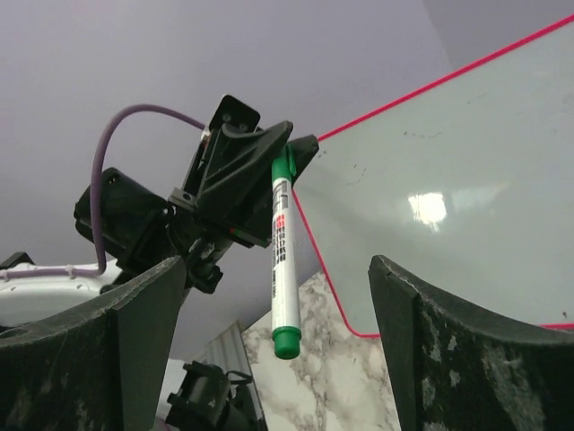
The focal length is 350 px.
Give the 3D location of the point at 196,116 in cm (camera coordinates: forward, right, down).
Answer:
(66.9, -17.7, -19.4)

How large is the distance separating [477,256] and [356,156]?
186mm

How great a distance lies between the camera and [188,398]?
45.6cm

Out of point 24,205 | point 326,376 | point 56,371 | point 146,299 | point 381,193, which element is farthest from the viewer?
point 24,205

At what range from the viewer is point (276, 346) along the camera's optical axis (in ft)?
0.383

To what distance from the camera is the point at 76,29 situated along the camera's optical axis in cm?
58.3

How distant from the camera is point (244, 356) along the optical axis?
2.291 ft

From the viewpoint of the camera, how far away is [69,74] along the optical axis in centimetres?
59.7

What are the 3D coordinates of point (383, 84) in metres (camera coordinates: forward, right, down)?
(0.757, 0.202, -0.288)

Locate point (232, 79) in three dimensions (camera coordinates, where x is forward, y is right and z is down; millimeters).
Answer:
(670, -109, -265)

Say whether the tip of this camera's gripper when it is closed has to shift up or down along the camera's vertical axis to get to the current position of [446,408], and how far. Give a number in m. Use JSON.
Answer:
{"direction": "down", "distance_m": 0.020}

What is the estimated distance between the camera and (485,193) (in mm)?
380

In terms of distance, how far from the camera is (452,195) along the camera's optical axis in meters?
0.400

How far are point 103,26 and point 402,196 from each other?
568 millimetres

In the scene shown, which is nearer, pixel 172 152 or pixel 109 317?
pixel 109 317

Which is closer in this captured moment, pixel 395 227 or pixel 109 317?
pixel 109 317

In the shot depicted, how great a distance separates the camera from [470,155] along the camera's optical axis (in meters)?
0.377

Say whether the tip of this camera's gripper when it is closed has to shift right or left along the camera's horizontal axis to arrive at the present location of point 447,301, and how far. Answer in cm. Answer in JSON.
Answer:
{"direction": "right", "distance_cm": 4.9}

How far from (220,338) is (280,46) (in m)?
0.633

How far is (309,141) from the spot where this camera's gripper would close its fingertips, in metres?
0.089

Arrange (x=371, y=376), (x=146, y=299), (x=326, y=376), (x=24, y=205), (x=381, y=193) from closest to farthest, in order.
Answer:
(x=146, y=299) < (x=381, y=193) < (x=371, y=376) < (x=326, y=376) < (x=24, y=205)

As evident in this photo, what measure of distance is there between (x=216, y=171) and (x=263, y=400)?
0.464 m

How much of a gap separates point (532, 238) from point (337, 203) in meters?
0.228

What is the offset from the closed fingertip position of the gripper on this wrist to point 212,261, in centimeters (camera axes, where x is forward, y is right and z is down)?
(16.1, -6.3, 1.9)

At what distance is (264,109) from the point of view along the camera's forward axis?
0.701m

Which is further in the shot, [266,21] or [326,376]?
[266,21]

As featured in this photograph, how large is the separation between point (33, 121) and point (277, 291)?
0.668m
